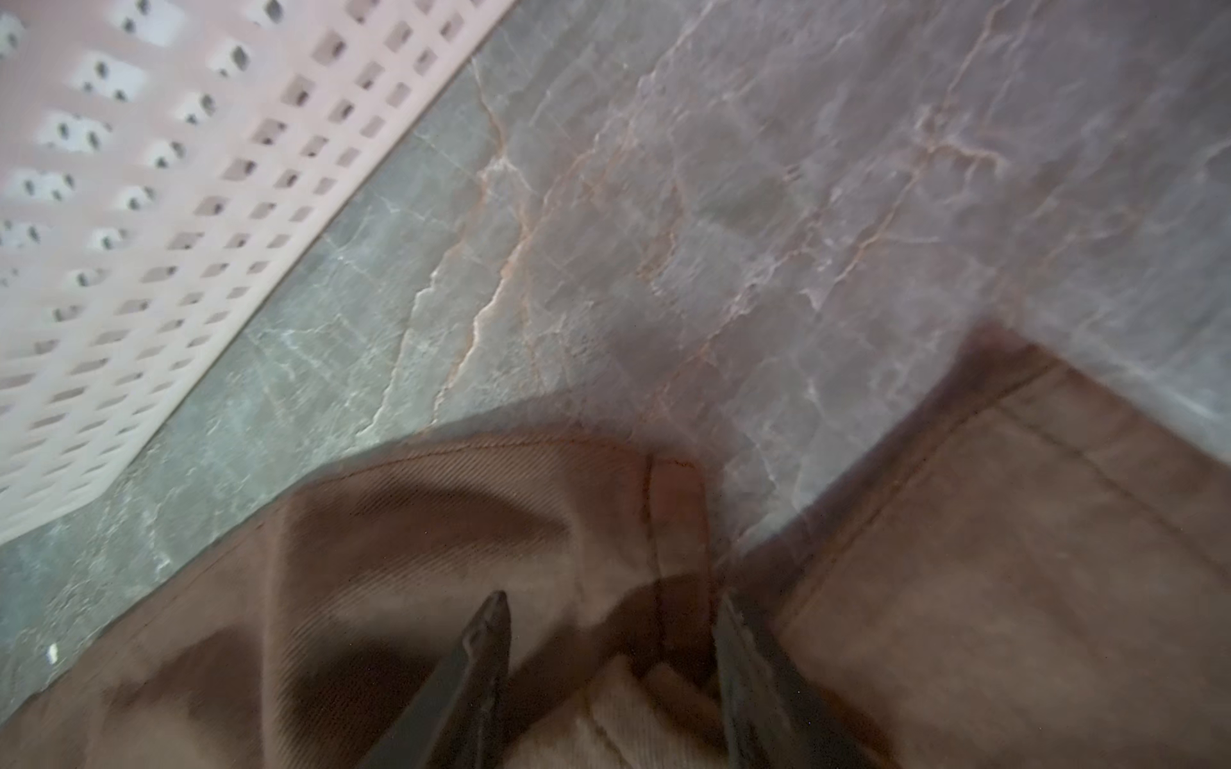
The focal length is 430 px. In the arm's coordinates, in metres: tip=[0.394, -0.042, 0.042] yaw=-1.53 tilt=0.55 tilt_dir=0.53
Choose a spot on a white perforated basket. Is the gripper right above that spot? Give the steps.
White perforated basket: at (199, 124)
Going straight down, the gripper lands at: (625, 577)
Error right in the picture ≈ -0.071 m
Error up in the picture ≈ 0.096 m
Picture right, in the arm's axes = (cos(yaw), sin(yaw)) = (cos(-1.53), sin(-1.53)) = (0.041, -0.999)
Picture up, in the arm's axes = (-sin(yaw), cos(yaw)) = (0.999, 0.041)
Move = error right × picture right + error up × picture up = -0.071 × (0.041, -0.999) + 0.096 × (0.999, 0.041) = (0.093, 0.075) m
New position = tip + move = (0.394, -0.042) + (0.093, 0.075) = (0.487, 0.033) m
Length of the move = √(0.093² + 0.075²) = 0.119 m
Lined up (within 0.02 m)? 0.119 ≥ 0.02, so no
